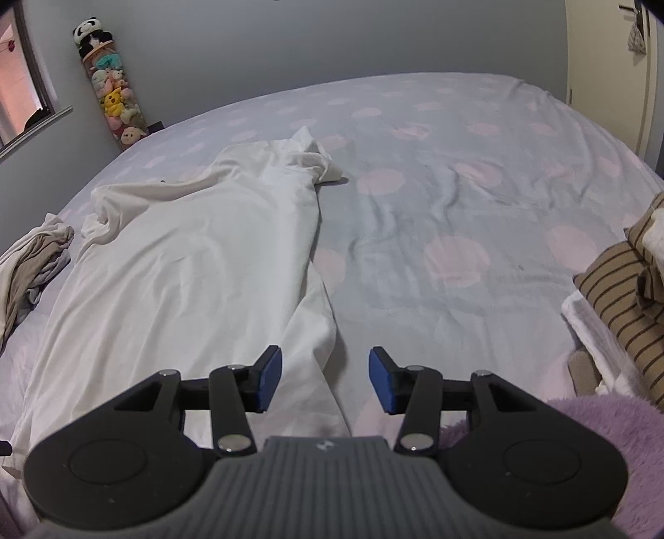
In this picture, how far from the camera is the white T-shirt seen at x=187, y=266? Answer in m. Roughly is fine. 0.35
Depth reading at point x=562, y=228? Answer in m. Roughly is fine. 0.30
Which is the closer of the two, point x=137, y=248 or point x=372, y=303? point x=372, y=303
